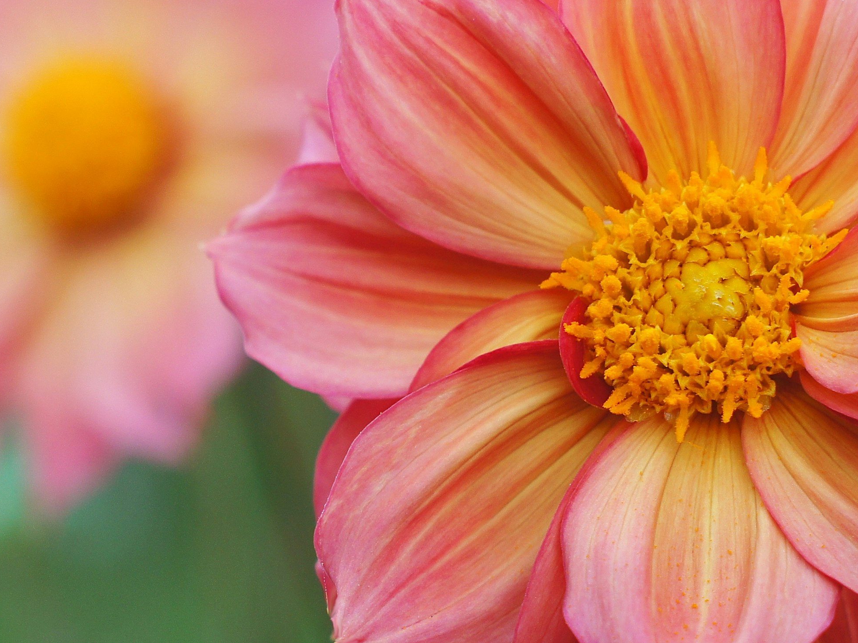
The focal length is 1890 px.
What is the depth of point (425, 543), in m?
0.167
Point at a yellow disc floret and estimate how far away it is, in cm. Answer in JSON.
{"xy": [694, 293], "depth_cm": 18.0}
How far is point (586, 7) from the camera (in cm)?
17.4
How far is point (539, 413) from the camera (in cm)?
17.6
